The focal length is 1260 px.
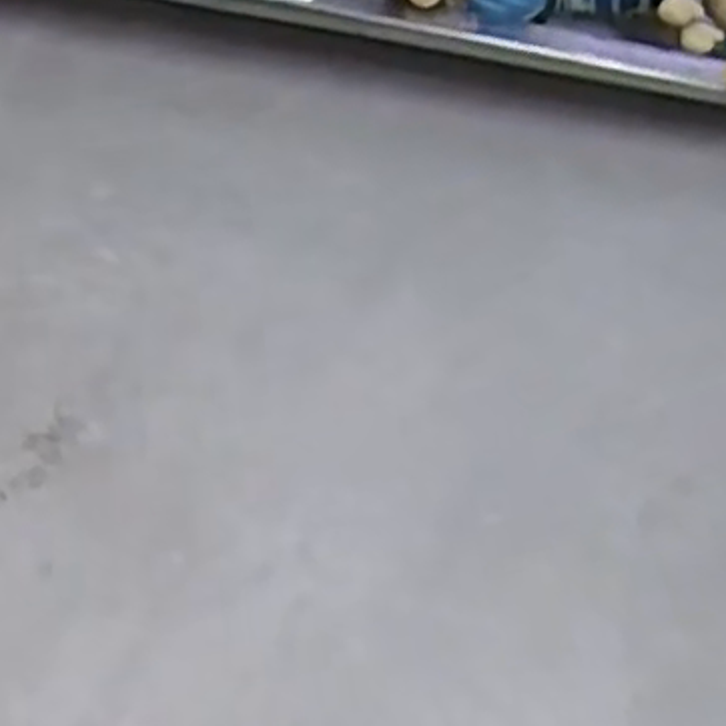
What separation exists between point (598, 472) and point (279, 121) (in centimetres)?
10.5

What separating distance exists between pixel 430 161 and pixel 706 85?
6.5 centimetres

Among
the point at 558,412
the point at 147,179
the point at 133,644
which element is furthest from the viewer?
the point at 147,179

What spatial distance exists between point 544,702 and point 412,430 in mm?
52

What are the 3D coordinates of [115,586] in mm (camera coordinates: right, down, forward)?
(-38, 34, 195)

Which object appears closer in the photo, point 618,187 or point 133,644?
point 133,644

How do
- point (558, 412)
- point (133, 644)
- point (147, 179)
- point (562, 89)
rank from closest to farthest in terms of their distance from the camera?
point (133, 644) < point (558, 412) < point (147, 179) < point (562, 89)

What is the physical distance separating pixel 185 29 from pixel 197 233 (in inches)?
2.40

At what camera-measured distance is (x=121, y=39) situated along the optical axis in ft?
0.92

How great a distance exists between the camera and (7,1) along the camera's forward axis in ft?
0.92

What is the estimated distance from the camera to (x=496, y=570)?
209 millimetres

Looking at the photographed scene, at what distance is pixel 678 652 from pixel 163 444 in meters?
0.09

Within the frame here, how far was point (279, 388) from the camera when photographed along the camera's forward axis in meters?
0.23

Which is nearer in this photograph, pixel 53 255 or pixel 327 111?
pixel 53 255

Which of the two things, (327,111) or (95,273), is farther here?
(327,111)

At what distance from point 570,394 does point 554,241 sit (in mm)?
39

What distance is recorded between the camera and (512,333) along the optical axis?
0.799ft

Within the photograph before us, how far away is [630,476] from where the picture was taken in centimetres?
22.6

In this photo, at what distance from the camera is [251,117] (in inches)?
10.75

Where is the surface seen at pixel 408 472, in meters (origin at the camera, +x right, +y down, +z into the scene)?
(0.007, 0.018, 0.218)

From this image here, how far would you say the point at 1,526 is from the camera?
0.20m

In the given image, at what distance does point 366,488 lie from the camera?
21.5 cm

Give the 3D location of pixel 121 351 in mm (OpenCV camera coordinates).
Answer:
(-43, -2, 223)
